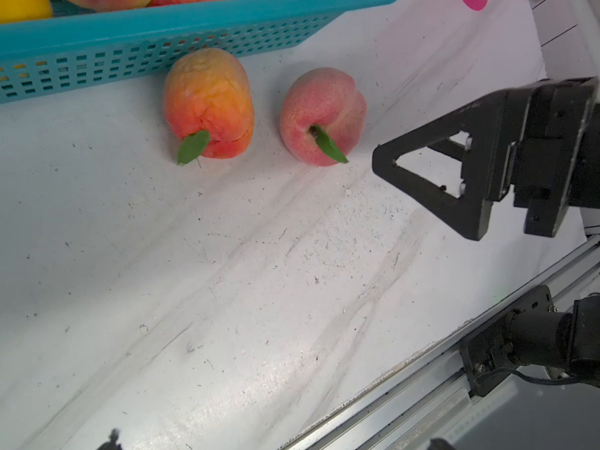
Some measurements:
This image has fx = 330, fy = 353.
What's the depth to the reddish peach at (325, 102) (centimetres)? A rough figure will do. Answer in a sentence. The z-distance from the camera to the reddish peach at (325, 102) is 26 centimetres.
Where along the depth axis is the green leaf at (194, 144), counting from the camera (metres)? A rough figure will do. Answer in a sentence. The depth of the green leaf at (194, 144) is 0.24 metres.
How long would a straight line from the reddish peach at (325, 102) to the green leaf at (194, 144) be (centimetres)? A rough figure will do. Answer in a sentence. Taking depth into account, the reddish peach at (325, 102) and the green leaf at (194, 144) are 10 centimetres apart.
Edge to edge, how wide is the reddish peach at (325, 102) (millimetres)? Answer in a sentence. A gripper closing on the reddish peach at (325, 102) needs an opening of about 68 millimetres.
